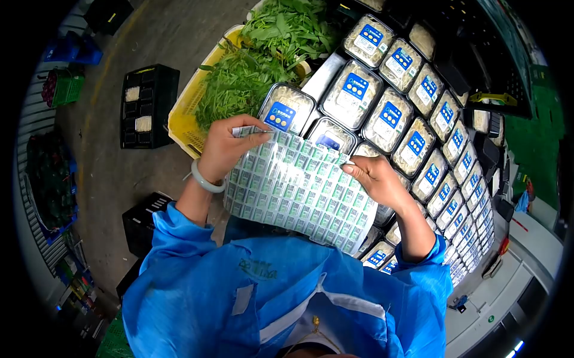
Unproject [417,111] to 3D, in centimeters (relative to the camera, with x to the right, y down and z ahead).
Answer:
(37.8, -20.6, 42.6)

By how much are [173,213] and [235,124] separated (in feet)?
0.637

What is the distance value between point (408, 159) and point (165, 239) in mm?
641

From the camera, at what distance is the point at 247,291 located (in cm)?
17.6

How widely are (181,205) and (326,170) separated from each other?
25.7 centimetres

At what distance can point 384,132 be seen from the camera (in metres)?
0.447

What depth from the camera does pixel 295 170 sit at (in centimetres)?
30.6

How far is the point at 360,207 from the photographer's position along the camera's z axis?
29.6cm

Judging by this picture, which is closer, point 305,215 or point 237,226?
point 305,215

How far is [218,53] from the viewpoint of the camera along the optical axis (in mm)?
588

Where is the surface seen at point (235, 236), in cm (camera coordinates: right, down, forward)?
(-17.8, 17.8, 55.2)

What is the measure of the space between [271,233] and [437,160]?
60.8 centimetres

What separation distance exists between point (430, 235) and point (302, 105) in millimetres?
417

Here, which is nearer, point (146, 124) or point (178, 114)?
point (178, 114)

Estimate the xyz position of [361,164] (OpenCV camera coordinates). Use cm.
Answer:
(11.2, -2.6, 27.7)

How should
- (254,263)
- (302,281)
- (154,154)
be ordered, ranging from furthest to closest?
(154,154), (254,263), (302,281)

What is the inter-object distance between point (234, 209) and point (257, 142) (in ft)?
0.408

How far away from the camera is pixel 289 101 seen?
1.378 feet

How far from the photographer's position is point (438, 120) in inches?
16.65

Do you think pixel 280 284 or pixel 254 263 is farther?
pixel 254 263

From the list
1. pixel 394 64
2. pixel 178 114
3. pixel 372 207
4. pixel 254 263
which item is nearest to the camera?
pixel 254 263

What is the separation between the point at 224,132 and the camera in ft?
0.813

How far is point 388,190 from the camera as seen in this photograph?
0.257m
